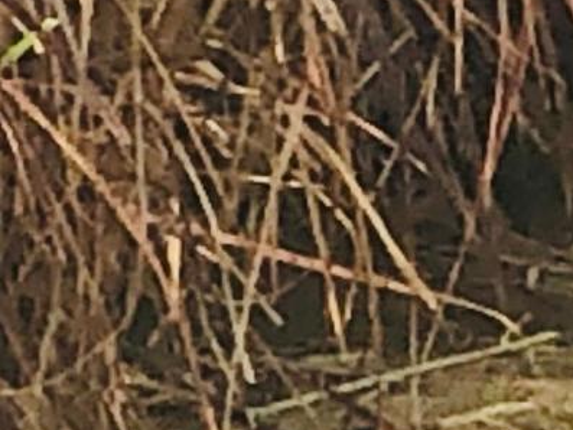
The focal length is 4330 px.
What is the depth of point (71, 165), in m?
1.883
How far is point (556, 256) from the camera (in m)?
2.649
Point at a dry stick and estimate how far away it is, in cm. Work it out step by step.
Position in the image: (397, 375)
Opposite edges: (244, 413), (553, 335)
Span in pixels = sqrt((553 - 244)**2 + (413 - 335)**2) = 319 px
True span ~ 17.0 cm
Distance from the camera = focal length * true span / span in pixels = 4330 * 17.0 / 319 = 230.8 cm
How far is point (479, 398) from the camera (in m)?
2.394
